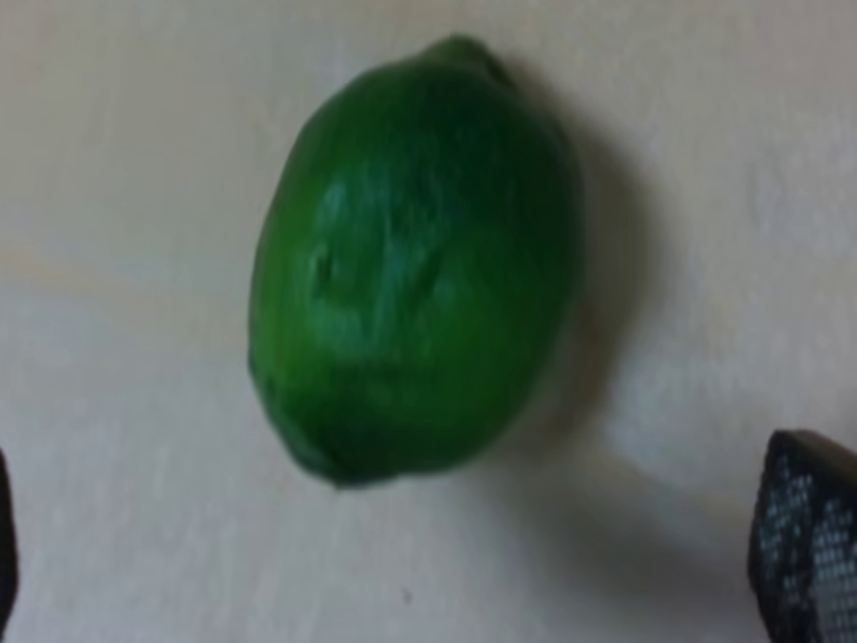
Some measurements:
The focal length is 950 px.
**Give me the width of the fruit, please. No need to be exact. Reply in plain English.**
roughly 6 centimetres

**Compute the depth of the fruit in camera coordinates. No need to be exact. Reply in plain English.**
It's about 16 centimetres away.

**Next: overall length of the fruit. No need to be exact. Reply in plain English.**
Best guess, 9 centimetres.

